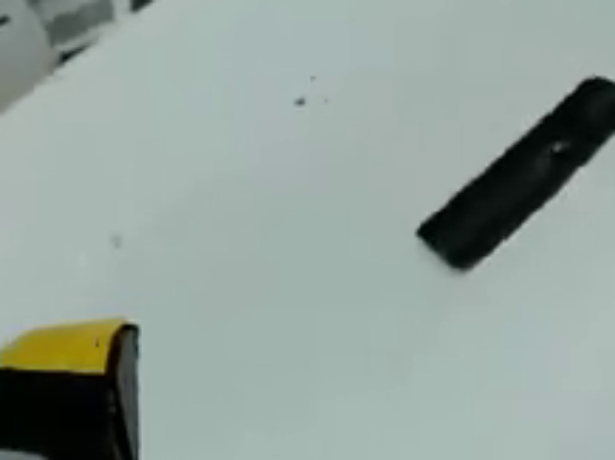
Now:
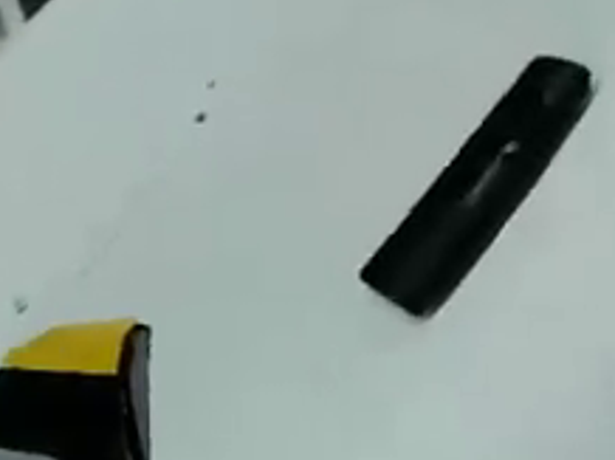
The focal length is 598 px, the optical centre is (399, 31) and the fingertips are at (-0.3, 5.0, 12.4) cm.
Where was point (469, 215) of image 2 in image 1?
[516, 194]
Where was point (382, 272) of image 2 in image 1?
[436, 231]
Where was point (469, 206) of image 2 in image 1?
[516, 187]
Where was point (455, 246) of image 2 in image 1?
[501, 217]
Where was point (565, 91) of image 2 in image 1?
[609, 107]
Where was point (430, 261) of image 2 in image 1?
[477, 225]
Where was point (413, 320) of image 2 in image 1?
[456, 273]
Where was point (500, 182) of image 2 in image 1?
[546, 171]
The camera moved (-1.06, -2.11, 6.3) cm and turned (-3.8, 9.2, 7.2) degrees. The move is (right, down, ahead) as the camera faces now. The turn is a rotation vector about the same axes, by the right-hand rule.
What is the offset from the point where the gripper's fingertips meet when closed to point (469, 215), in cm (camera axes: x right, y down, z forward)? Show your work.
In image 1: (516, 194)
Lens distortion: small
Without the rotation = (516, 194) rotated by (3.8, -9.2, -7.2) degrees = (434, 140)
Shift in y = 140 - 215 = -75 px
Pixels from centre = 140 - 31 = 109 px
Depth = (focal length * move down - pixels from centre * move ahead) / shift = (598 * (-2.11) - 109 * 6.3) / (-75) = (-1261.78 - 686.7) / (-75) = -1948.48 / (-75) = 26.0 cm
Right of the camera ≈ 3.2 cm
Down from the camera ≈ 8.3 cm
From the fingertips = (right, down, depth) - fingertips = (3.2, 8.3, 26.0) - (-0.3, 5.0, 12.4) = (3.5, 3.3, 13.6) cm
Between the fingers? no
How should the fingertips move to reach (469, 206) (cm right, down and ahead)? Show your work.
In image 1: (516, 187)
Lens distortion: small
Without the rotation = (516, 187) rotated by (3.8, -9.2, -7.2) degrees = (433, 133)
Shift in y = 133 - 206 = -73 px
Pixels from centre = 133 - 31 = 102 px
Depth = (focal length * move down - pixels from centre * move ahead) / shift = (598 * (-2.11) - 102 * 6.3) / (-73) = (-1261.78 - 642.6) / (-73) = -1904.38 / (-73) = 26.1 cm
Right of the camera ≈ 3.1 cm
Down from the camera ≈ 7.9 cm
From the fingertips = (right, down, depth) - fingertips = (3.1, 7.9, 26.1) - (-0.3, 5.0, 12.4) = (3.4, 2.9, 13.7) cm
Between the fingers? no
